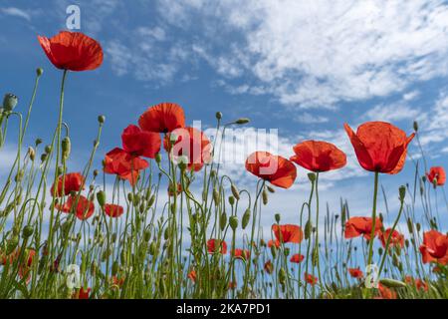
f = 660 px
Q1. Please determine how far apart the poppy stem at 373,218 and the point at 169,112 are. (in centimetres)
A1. 30.6 centimetres

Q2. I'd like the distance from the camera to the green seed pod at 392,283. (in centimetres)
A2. 61.1 centimetres

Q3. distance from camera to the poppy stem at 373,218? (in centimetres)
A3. 61.8 centimetres

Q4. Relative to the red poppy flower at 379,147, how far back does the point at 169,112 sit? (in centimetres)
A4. 15.1 centimetres

